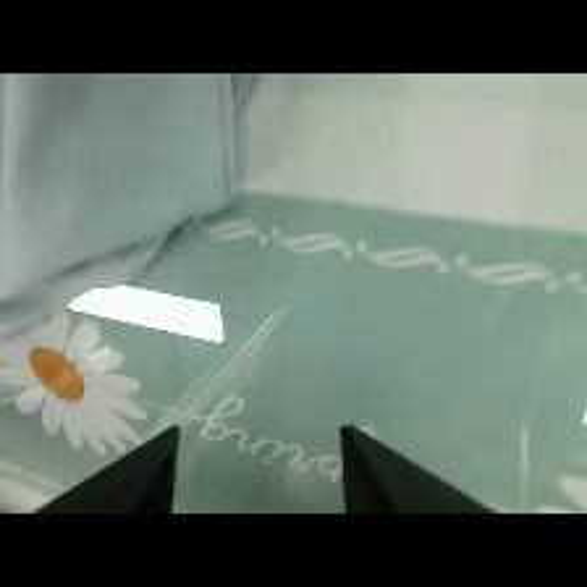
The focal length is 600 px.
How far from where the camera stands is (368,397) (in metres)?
0.26

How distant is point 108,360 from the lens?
0.33 meters

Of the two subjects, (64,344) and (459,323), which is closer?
(459,323)

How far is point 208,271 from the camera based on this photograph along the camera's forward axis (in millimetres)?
264

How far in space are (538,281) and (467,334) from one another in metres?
0.03

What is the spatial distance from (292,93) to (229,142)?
32 mm

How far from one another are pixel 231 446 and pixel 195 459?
3.2 centimetres

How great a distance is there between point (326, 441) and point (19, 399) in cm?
21.2

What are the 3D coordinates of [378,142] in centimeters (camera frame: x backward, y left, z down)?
(-20.5, -4.2, -6.3)

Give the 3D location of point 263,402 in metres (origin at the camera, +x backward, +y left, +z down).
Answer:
(-0.289, -0.004, 0.036)

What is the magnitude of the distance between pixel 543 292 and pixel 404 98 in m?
0.08

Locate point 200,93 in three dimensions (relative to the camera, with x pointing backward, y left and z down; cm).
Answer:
(-22.5, 2.0, -8.8)

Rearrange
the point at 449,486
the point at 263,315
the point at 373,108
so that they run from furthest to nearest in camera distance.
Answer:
the point at 263,315
the point at 373,108
the point at 449,486

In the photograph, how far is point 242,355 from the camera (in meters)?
0.28

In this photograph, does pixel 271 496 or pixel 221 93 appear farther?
pixel 271 496

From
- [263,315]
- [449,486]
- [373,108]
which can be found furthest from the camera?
[263,315]

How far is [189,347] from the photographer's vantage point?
293 millimetres

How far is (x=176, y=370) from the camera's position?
30.6 centimetres

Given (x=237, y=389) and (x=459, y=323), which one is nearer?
(x=459, y=323)

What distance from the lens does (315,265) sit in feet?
0.78

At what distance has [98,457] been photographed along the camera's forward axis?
38.2cm

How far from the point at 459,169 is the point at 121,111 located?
134mm

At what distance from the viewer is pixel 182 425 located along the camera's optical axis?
1.073 ft
